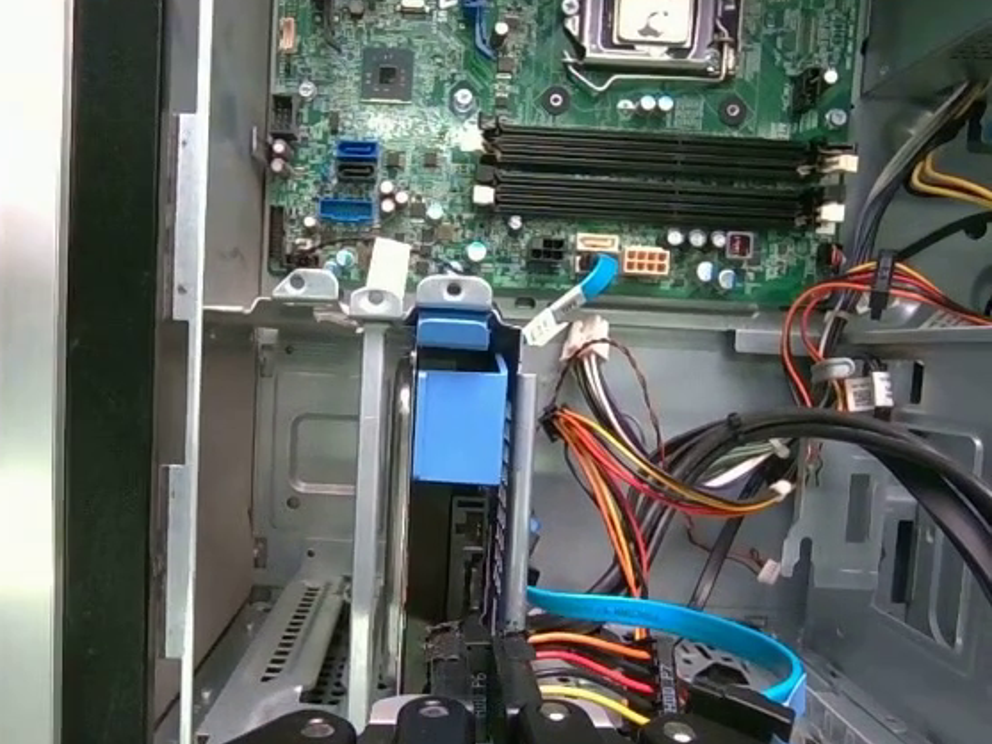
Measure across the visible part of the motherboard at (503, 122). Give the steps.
True size ≈ 24.4 cm
Edges: (271, 115), (847, 133)
Size in the image = √((847 - 271)² + (133 - 115)²) = 576 px
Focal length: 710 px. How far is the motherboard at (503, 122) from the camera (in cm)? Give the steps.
Distance from the camera = focal length · true size / size in the image = 710 · 24.4 / 576 = 30.1 cm
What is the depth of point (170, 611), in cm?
15.9
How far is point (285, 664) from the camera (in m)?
0.229
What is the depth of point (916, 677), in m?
0.244
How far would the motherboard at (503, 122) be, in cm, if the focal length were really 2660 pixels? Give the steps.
Distance from the camera = focal length · true size / size in the image = 2660 · 24.4 / 576 = 112.7 cm
